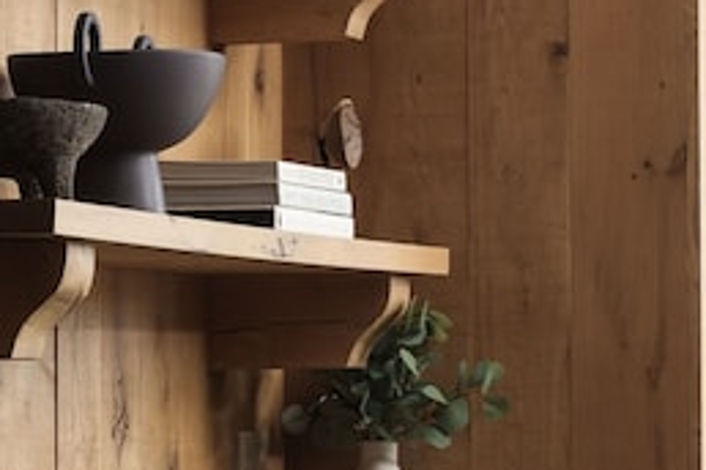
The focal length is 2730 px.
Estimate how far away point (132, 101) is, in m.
3.02
